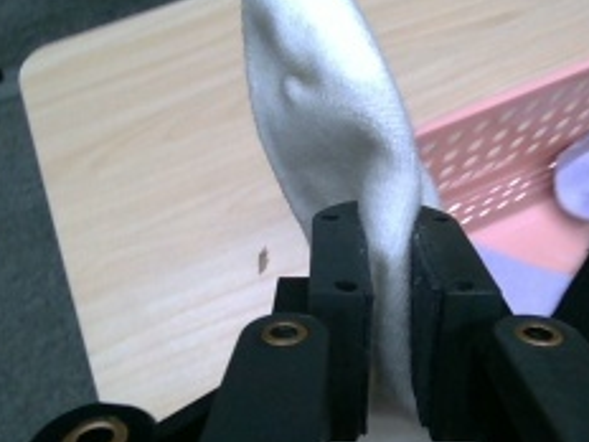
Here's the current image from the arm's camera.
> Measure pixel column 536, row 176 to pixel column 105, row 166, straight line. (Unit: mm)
~275 mm
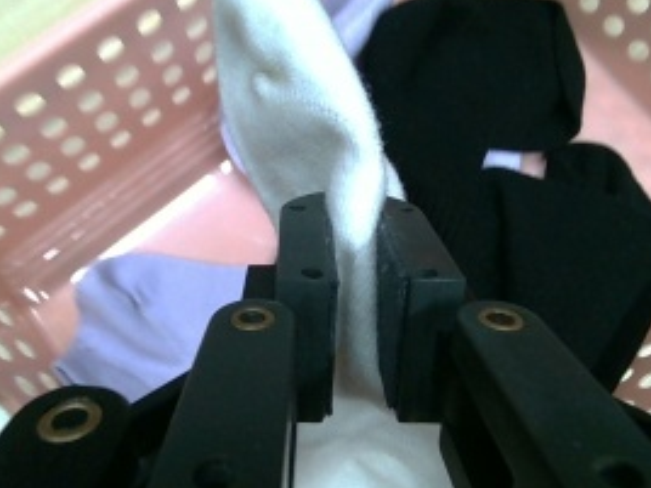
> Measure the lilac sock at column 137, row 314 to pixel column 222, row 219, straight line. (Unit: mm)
~52 mm
